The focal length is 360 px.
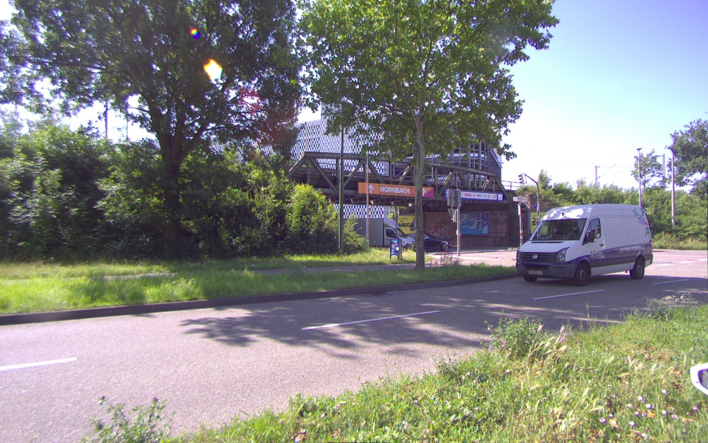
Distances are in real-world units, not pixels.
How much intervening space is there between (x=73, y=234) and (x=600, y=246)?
873 inches

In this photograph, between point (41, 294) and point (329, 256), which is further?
point (329, 256)

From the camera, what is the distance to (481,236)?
4512 centimetres

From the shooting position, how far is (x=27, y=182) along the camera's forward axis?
1906cm

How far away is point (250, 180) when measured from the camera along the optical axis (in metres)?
24.7

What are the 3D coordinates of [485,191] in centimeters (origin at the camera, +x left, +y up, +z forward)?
(-1492, 361, 4191)

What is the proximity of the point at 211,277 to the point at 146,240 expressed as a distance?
10555 millimetres

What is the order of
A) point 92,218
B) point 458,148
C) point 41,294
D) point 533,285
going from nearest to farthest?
point 41,294
point 533,285
point 458,148
point 92,218

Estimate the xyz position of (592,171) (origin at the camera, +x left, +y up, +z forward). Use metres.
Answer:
(-45.93, 9.85, 70.69)

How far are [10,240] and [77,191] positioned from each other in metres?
4.26

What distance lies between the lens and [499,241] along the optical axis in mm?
44142

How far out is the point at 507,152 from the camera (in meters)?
15.5

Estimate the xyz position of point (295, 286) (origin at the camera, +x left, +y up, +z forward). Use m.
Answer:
(1.66, -1.60, 9.78)

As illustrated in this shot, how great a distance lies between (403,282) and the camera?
1080 centimetres

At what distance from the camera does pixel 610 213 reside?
1268 cm

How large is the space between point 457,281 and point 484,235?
35.3 metres

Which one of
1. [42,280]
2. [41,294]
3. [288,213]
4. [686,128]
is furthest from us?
[686,128]

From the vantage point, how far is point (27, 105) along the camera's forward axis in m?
14.4

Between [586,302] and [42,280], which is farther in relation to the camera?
[42,280]

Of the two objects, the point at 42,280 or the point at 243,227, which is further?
the point at 243,227

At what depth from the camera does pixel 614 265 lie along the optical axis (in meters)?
12.5

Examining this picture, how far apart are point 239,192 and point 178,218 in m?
3.58

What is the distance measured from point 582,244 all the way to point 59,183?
79.5 ft
